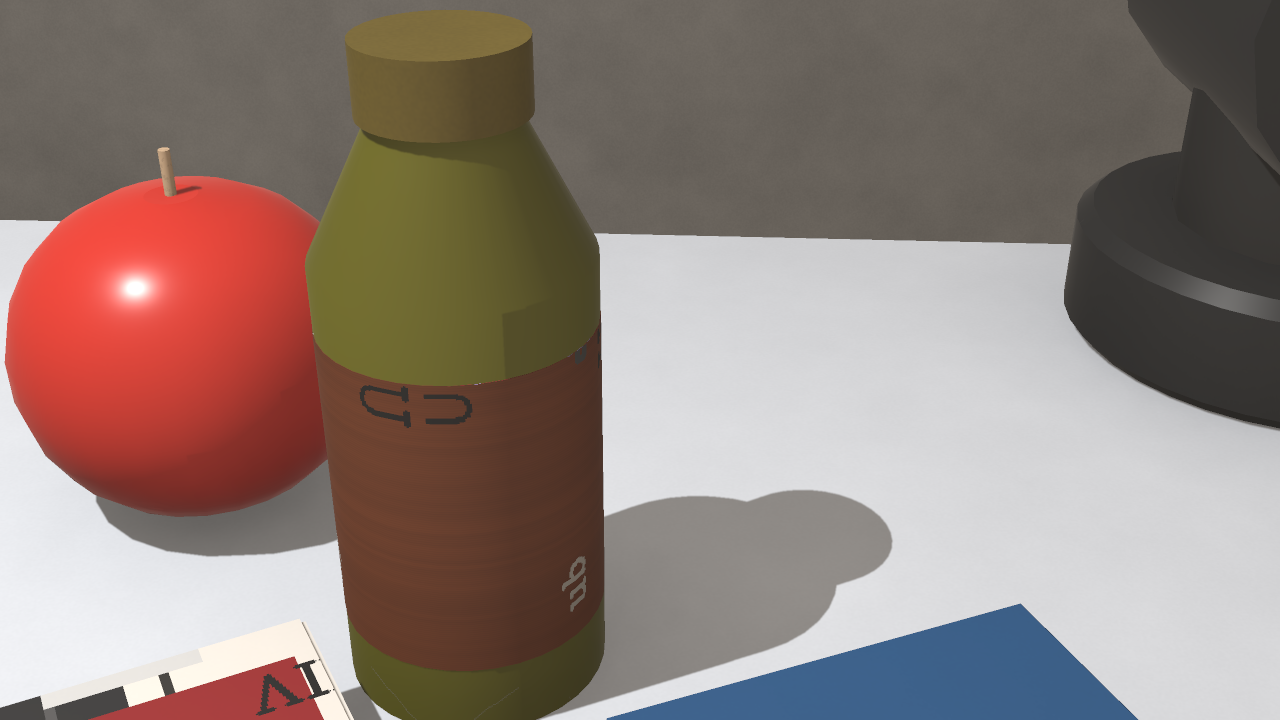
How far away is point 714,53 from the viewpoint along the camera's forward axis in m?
0.57

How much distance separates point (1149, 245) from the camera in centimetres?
38.0

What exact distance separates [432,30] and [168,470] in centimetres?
11.9

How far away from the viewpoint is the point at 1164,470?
348mm

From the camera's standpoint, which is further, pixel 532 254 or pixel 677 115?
pixel 677 115

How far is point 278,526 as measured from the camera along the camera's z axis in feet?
1.07

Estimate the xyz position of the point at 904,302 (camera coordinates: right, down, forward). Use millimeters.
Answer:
(79, -17, 429)

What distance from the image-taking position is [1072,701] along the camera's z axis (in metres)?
0.24

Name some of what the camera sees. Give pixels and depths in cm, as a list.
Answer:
- bottle (460,380): 23.2 cm

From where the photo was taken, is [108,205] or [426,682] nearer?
[426,682]

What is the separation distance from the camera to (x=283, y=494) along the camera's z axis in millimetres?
338

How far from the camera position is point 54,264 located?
11.69 inches

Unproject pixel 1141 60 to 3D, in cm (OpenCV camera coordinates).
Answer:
(19.5, -11.7, 55.8)

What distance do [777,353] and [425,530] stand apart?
17.4cm

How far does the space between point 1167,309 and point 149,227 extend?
0.25 meters

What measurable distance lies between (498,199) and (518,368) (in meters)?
0.03

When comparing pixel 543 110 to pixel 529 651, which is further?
pixel 543 110

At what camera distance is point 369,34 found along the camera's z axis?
9.07 inches
